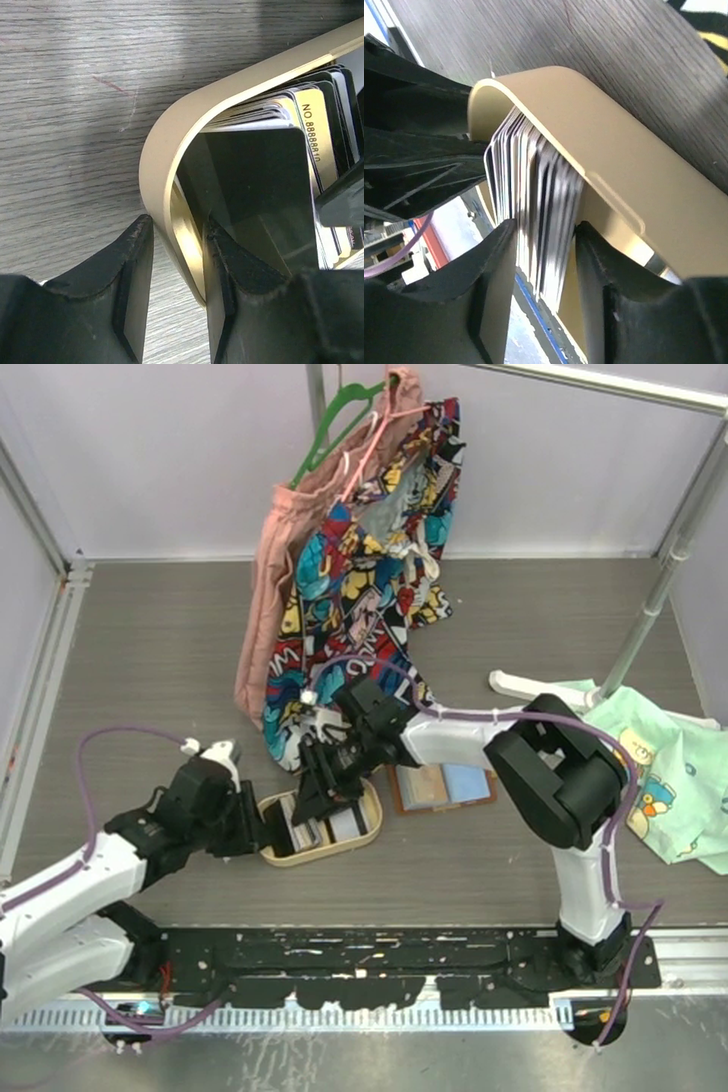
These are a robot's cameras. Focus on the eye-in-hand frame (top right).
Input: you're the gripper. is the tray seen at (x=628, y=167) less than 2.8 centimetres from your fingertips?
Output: No
